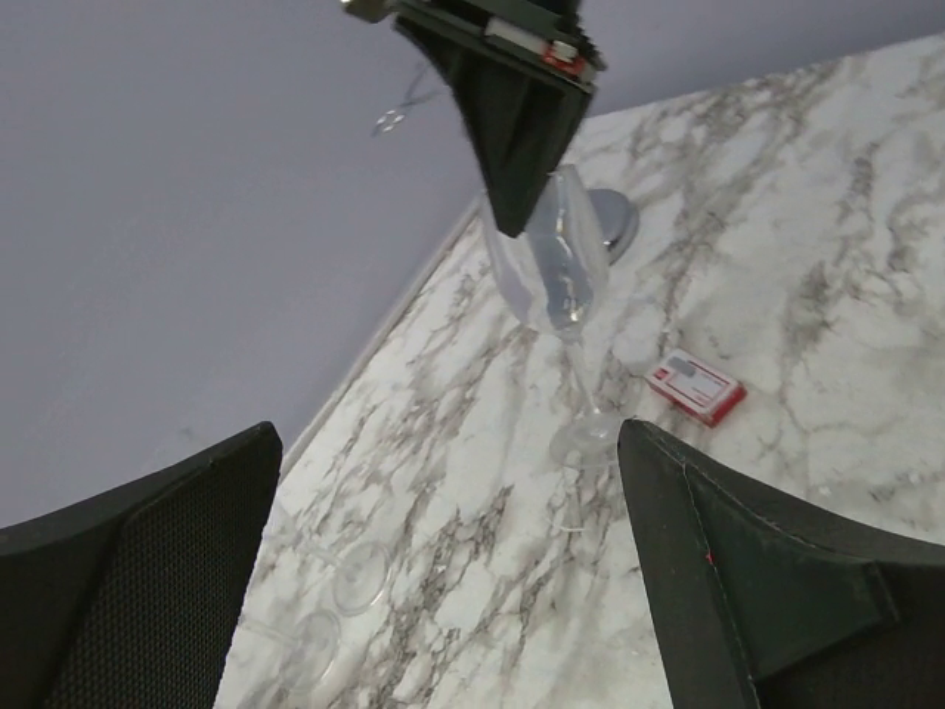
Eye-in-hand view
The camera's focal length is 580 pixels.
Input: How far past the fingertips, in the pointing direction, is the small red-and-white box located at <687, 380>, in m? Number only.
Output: 0.189
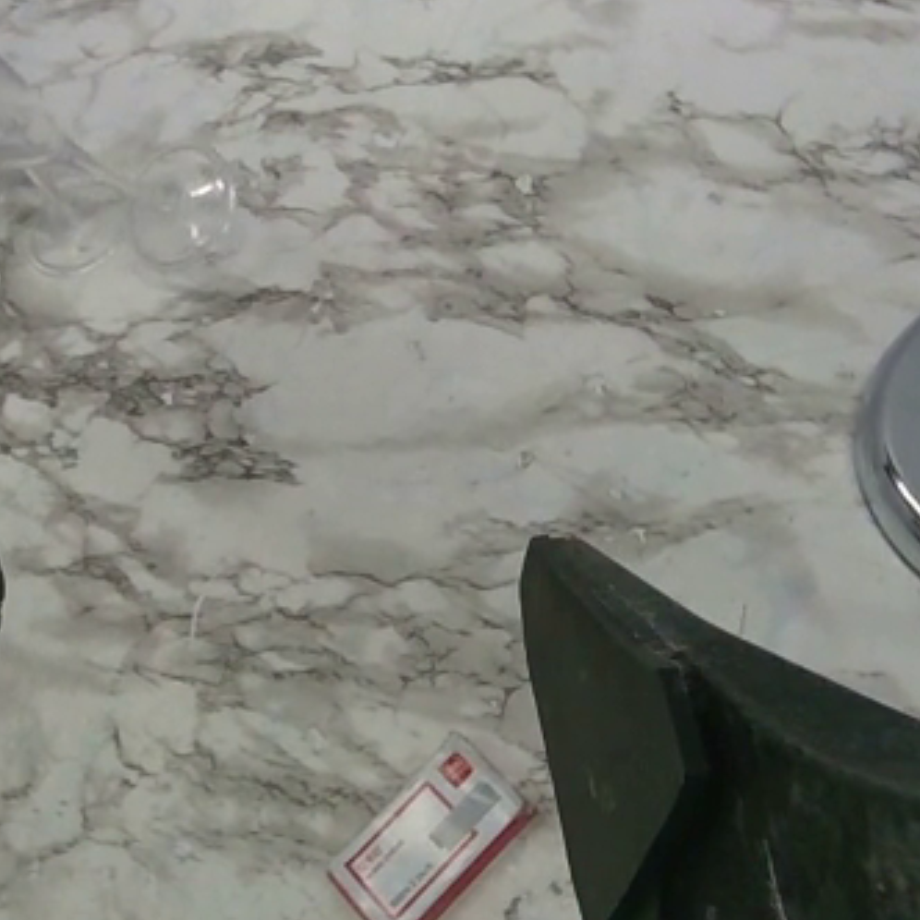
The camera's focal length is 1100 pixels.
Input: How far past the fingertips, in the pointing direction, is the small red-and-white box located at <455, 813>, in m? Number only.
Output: 0.058
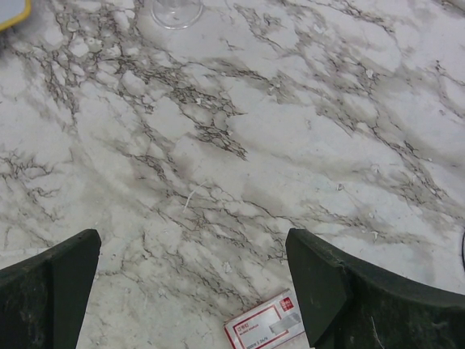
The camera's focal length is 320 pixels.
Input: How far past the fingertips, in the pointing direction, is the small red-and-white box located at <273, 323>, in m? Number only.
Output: 0.011
